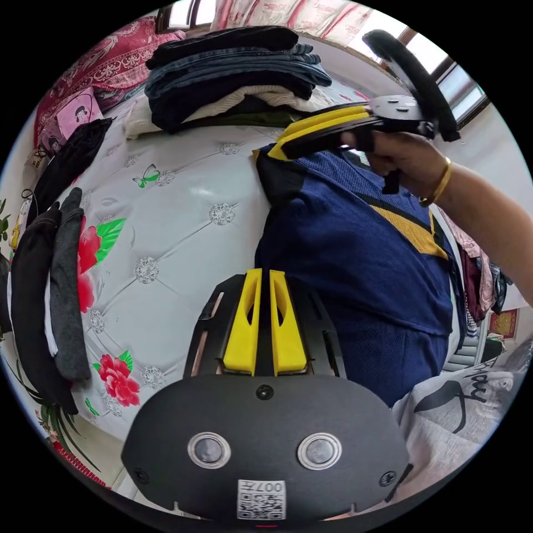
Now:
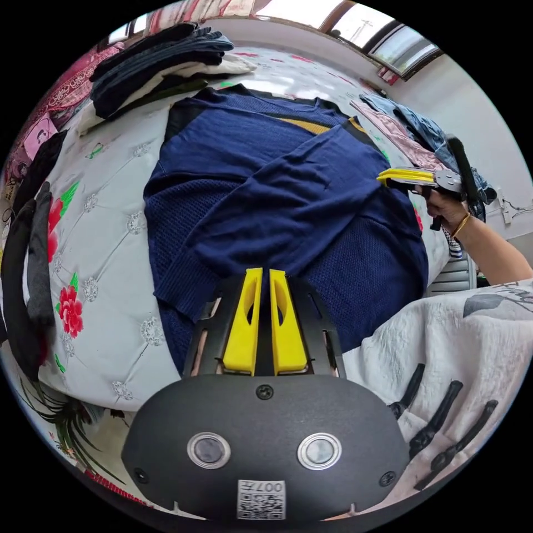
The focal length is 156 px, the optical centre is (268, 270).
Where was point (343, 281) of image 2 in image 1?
[386, 389]
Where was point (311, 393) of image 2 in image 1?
on the gripper
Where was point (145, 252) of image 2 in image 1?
hidden
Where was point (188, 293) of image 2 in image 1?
hidden
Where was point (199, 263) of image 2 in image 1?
hidden
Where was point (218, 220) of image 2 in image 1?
hidden
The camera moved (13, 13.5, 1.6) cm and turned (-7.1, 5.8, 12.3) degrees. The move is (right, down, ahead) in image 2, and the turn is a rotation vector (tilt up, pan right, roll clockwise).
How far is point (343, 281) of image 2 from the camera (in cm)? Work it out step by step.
Same point in image 1: (386, 389)
Lens distortion: too large to triangulate
Depth by eye ≈ 22.7 cm
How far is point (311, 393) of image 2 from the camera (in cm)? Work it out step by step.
Same point in image 1: it moves with the camera, so can't triangulate
Depth by eye ≈ 4.5 cm
